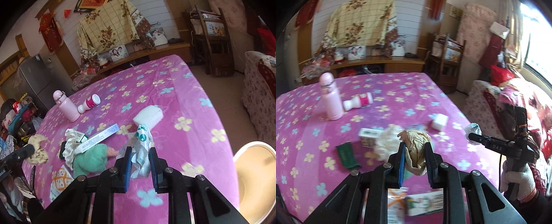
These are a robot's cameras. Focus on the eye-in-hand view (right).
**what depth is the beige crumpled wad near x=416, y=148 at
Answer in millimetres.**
112 mm

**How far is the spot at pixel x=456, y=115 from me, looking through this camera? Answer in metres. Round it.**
0.44 m

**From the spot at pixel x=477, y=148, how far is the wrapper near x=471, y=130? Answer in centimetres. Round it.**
13 cm

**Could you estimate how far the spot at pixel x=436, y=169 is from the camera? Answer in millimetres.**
71 mm

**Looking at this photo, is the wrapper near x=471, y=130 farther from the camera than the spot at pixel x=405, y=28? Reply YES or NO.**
NO

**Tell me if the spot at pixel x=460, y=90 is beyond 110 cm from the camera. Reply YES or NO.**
YES

